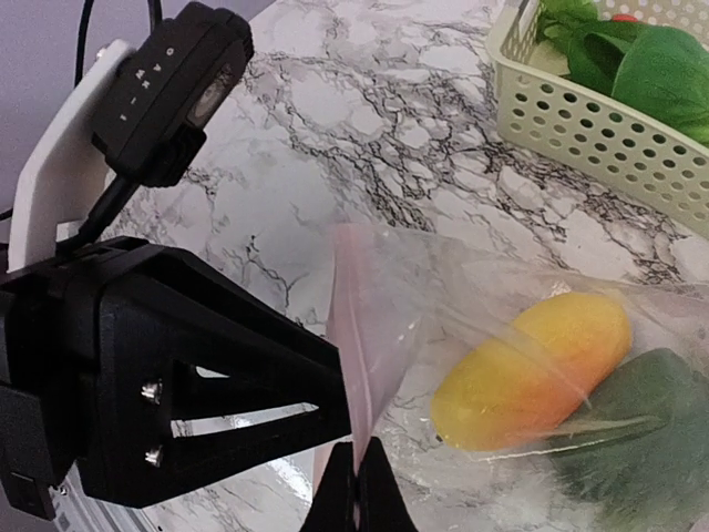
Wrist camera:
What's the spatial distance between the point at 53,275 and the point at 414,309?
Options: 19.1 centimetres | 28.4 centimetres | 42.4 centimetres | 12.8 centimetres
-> 19.1 centimetres
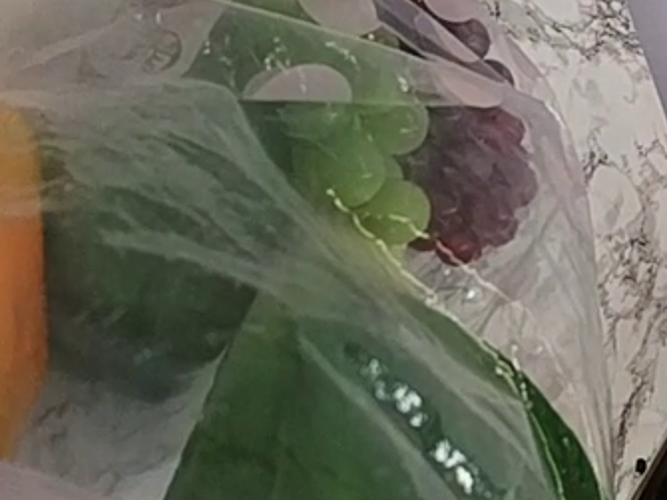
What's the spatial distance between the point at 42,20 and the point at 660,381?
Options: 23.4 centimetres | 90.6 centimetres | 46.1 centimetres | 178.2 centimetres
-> 46.1 centimetres
